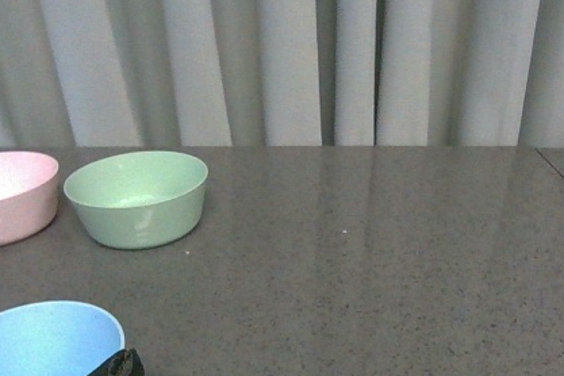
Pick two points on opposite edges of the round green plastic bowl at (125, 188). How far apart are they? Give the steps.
Real size ≈ 10.6 cm
Opposite edges: (71, 200), (203, 200)
Size in pixels = 203 − 71 = 132 px
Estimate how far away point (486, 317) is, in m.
0.351
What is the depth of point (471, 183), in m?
0.534
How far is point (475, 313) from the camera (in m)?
0.355
